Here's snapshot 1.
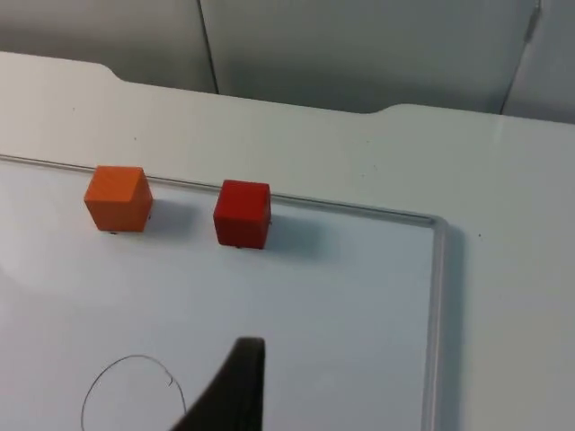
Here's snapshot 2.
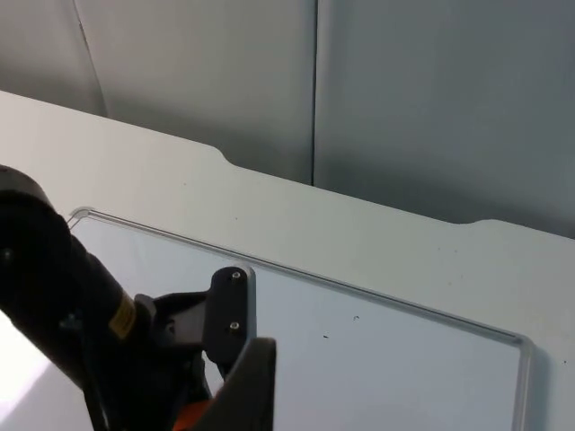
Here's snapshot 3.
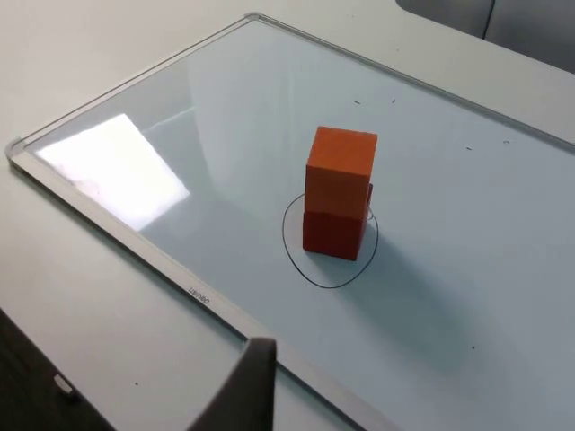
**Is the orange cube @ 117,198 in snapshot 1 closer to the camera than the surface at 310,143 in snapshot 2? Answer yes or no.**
yes

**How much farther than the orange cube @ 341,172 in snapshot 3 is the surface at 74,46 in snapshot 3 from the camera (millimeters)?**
around 316 mm

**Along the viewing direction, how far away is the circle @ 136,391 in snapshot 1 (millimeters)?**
around 491 mm

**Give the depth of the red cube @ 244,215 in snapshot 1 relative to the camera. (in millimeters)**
around 535 mm

